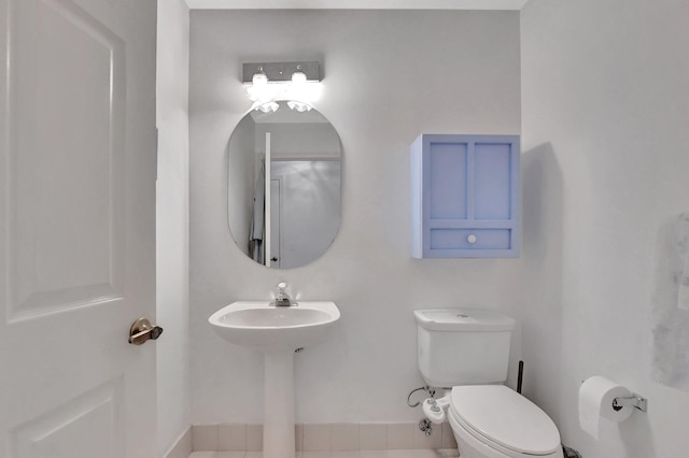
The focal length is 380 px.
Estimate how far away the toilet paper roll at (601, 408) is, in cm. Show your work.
Endpoints: (597, 375), (597, 440)
Physical size ~ 22.3 cm
Apparent size = 440 - 375 = 65 px
Depth = focal length * physical size / apparent size = 380 * 22.3 / 65 = 130.4 cm
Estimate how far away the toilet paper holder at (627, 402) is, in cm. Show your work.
Endpoints: (612, 401), (647, 403)
Physical size ~ 12.2 cm
Apparent size = sqrt((647 - 612)**2 + (403 - 401)**2) = 35 px
Depth = focal length * physical size / apparent size = 380 * 12.2 / 35 = 132.5 cm
